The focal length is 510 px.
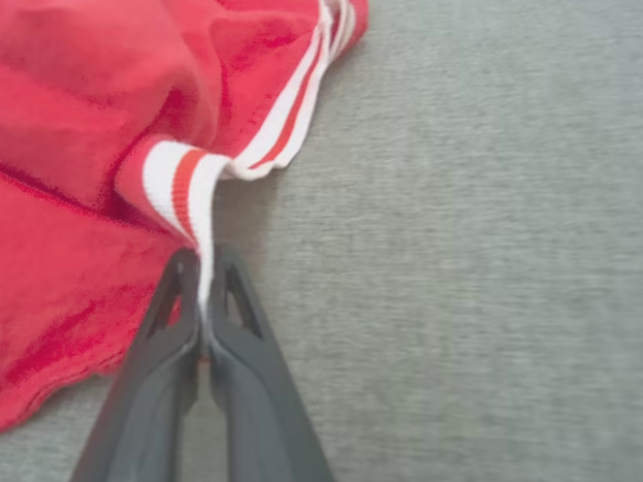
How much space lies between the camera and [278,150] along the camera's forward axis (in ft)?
0.538

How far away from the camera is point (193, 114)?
0.139 meters

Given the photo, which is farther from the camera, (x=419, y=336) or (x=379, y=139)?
(x=379, y=139)

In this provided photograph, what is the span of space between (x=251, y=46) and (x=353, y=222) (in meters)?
0.091

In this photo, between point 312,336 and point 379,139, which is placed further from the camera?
point 379,139

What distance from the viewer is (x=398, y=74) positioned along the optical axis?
7.51 inches

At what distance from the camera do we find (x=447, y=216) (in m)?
0.143

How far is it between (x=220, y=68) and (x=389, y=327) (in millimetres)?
114

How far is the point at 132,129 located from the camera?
12.0cm

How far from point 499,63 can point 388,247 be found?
0.304ft

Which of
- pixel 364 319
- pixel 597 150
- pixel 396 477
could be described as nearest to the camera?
pixel 396 477

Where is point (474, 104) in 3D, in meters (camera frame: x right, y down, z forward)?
(0.048, -0.044, 0.175)

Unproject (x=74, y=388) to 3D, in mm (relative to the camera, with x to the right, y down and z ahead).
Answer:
(-61, 37, 118)

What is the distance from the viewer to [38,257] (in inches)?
4.51

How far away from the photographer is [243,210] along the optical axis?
0.149 meters

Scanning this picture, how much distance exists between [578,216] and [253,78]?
11.2 cm

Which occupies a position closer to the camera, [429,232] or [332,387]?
[332,387]

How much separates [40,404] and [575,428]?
0.381ft

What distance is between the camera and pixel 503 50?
0.640ft

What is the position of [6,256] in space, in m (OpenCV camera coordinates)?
(-0.076, 0.004, 0.112)

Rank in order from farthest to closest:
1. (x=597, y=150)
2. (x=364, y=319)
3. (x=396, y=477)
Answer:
(x=597, y=150) → (x=364, y=319) → (x=396, y=477)

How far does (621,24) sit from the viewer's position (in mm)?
201

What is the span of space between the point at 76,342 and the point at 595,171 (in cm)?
14.3
